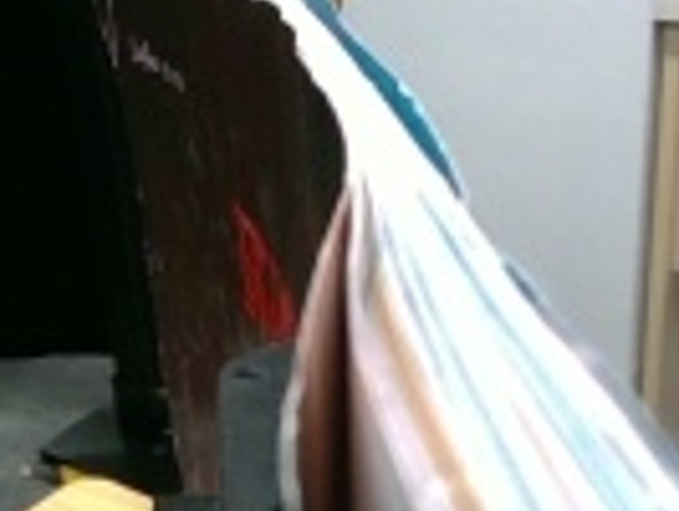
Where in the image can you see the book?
(487, 493)

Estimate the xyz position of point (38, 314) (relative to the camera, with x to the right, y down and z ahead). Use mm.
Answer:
(-523, 102, 1886)

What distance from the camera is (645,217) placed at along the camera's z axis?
5.157 feet

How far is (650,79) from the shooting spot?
1.492 metres

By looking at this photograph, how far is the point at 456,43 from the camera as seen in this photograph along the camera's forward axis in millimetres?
1633

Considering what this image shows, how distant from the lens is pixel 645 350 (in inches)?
64.98

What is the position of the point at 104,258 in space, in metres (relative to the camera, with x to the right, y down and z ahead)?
(-0.369, 0.005, 1.721)

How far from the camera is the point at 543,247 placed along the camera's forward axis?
1679mm

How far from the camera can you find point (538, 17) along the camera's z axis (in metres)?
1.549

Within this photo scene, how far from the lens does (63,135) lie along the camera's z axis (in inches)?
65.96

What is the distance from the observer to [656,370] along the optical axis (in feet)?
5.462
